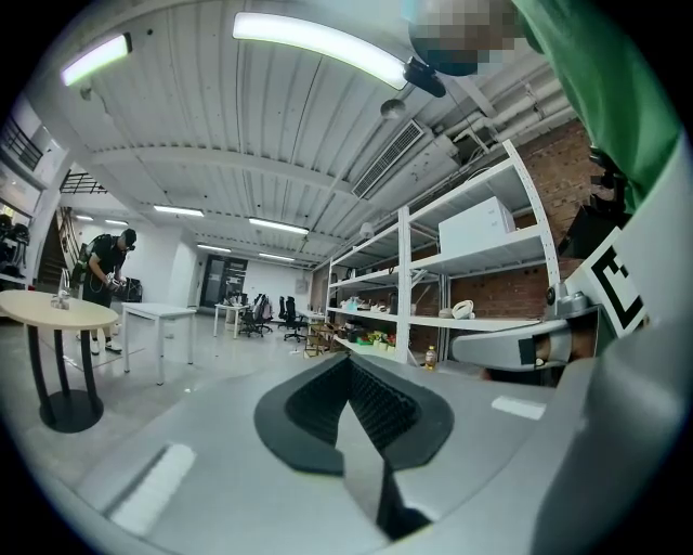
Give the depth of the surface at x=470, y=268 relative to the camera. Answer in metres. No need to be exact. -> around 1.1 metres
Quick sanity check: the surface at x=443, y=368 more than 0.52 metres out from the camera? (Y/N) -> Y
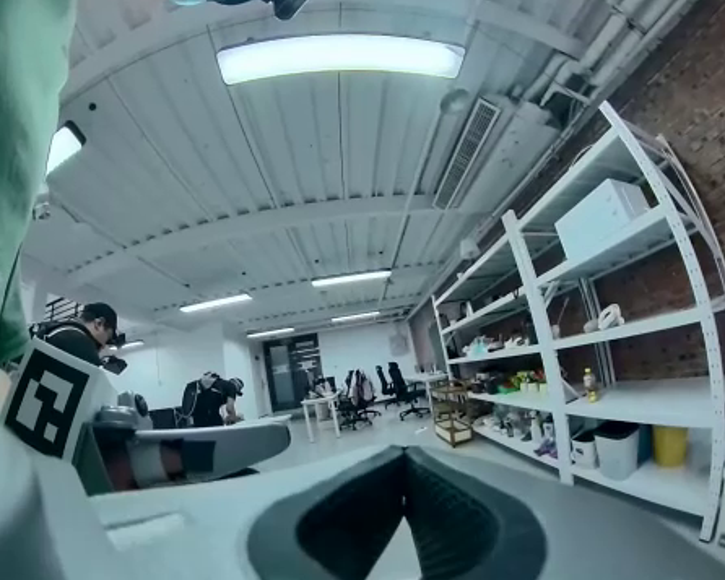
Give the depth of the surface at x=285, y=369 relative to the camera. Answer in metres. No need to be exact. -> around 5.6 metres
Quick sanity check: the surface at x=400, y=395 more than 9.6 metres out from the camera? (Y/N) -> N
